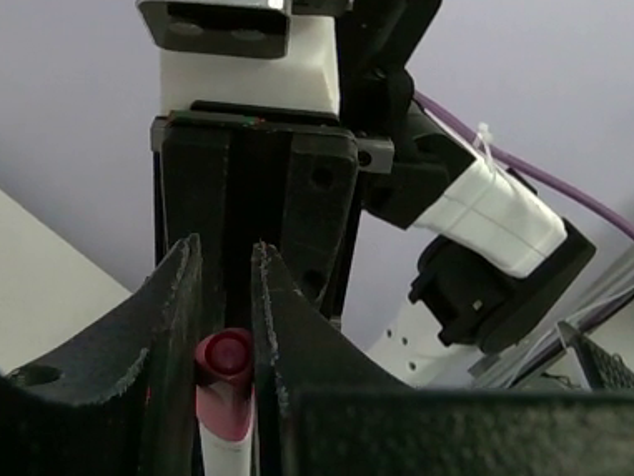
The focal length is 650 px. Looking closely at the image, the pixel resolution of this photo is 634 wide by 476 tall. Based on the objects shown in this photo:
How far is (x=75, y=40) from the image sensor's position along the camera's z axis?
2.609 feet

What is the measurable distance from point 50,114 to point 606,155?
0.74m

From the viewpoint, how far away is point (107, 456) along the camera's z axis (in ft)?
0.17

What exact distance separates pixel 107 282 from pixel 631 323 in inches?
30.12

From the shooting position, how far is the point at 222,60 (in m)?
0.20

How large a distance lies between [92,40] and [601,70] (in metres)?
0.66

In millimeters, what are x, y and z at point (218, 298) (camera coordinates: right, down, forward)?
(-32, 19, 208)

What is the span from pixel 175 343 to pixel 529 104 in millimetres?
848

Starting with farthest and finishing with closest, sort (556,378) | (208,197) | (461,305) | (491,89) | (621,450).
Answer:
(556,378) > (491,89) > (461,305) > (208,197) > (621,450)

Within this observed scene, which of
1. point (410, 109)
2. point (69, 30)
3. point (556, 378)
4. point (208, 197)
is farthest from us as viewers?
point (556, 378)

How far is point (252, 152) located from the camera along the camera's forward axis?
204 millimetres

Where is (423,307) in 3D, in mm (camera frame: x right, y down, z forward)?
(89, 58, 574)

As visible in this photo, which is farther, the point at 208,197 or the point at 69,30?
the point at 69,30

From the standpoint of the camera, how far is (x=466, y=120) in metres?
0.87

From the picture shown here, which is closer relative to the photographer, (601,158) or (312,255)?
(312,255)

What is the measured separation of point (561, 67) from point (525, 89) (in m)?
0.05

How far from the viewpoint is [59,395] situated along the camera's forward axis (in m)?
0.07

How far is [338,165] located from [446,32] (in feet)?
2.26

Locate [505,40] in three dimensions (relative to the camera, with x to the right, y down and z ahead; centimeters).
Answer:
(23.8, -25.1, 83.2)

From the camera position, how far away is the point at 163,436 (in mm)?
84

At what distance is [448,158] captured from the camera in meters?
0.35

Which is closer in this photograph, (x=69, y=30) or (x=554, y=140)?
(x=69, y=30)

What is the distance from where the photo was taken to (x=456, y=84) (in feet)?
2.79
